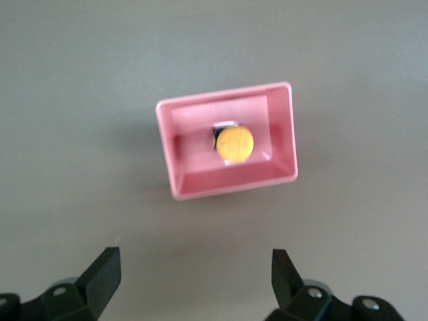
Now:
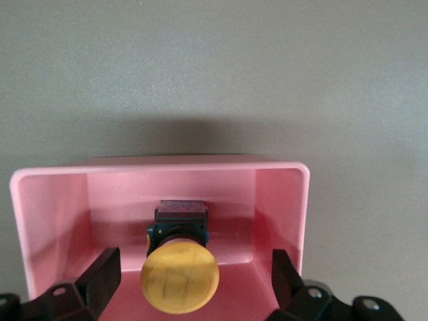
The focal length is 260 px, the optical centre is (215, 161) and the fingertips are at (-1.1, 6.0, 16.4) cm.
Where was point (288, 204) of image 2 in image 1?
[284, 110]
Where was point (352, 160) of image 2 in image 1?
[325, 88]
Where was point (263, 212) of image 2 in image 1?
[273, 123]
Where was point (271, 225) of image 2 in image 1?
[278, 129]
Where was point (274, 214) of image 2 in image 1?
[278, 120]
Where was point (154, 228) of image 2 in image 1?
[215, 131]
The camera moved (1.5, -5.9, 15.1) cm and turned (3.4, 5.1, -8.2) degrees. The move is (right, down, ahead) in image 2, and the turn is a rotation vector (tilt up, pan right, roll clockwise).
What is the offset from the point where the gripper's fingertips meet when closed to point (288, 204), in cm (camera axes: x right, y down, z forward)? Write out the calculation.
Same point in image 1: (284, 110)
Lens distortion: small
With the camera's turn undone = (284, 110) rotated by (-3.4, -5.1, 8.2) degrees = (265, 135)
Disparity in y = 135 − 204 = -69 px
Pixels from centre = 135 − 161 = -26 px
Depth = (focal length × move down − pixels from centre × move ahead) ÷ disparity = (260 × (-5.9) − (-26) × 15.1) ÷ (-69) = (-1534 − (-392.6)) ÷ (-69) = -1141.4 ÷ (-69) = 16.5 cm
Right of the camera = (x − centre x) × depth ÷ focal length = (288 − 215) × 16.5 ÷ 260 = 4.6 cm
Down from the camera = (y − centre y) × depth ÷ focal length = (204 − 161) × 16.5 ÷ 260 = 2.7 cm
From the fingertips = (right, down, depth) − fingertips = (4.6, 2.7, 16.5) − (-1.1, 6.0, 16.4) = (5.7, -3.3, 0.1) cm
Between the fingers? no
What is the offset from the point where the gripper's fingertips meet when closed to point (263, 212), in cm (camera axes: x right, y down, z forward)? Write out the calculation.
Same point in image 1: (273, 123)
Lens distortion: small
With the camera's turn undone = (273, 123) rotated by (-3.4, -5.1, 8.2) degrees = (253, 146)
Disparity in y = 146 − 212 = -66 px
Pixels from centre = 146 − 161 = -15 px
Depth = (focal length × move down − pixels from centre × move ahead) ÷ disparity = (260 × (-5.9) − (-15) × 15.1) ÷ (-66) = (-1534 − (-226.5)) ÷ (-66) = -1307.5 ÷ (-66) = 19.8 cm
Right of the camera = (x − centre x) × depth ÷ focal length = (263 − 215) × 19.8 ÷ 260 = 3.7 cm
Down from the camera = (y − centre y) × depth ÷ focal length = (212 − 161) × 19.8 ÷ 260 = 3.9 cm
From the fingertips = (right, down, depth) − fingertips = (3.7, 3.9, 19.8) − (-1.1, 6.0, 16.4) = (4.8, -2.1, 3.4) cm
Between the fingers? no
